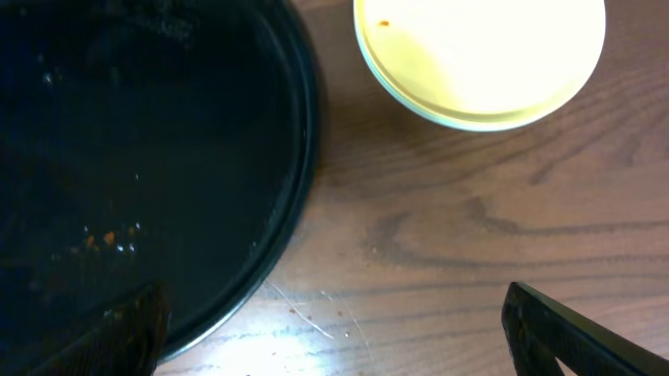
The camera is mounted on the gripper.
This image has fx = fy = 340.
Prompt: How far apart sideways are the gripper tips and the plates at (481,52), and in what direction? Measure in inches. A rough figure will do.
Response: right 5in

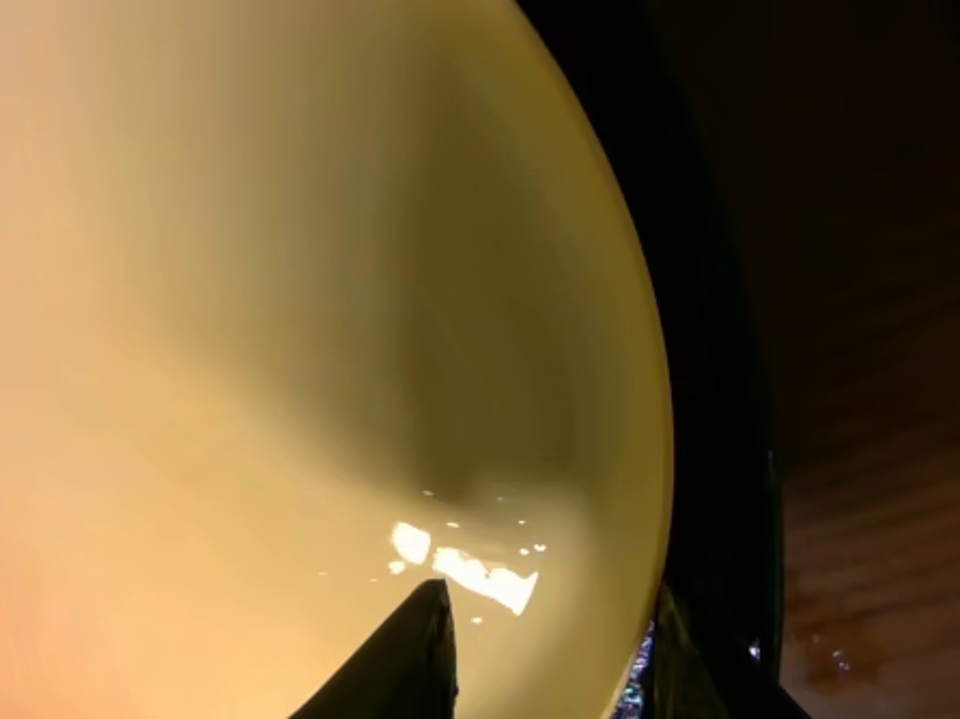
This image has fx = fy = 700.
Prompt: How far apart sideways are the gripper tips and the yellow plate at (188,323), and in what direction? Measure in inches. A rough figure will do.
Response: left 2in

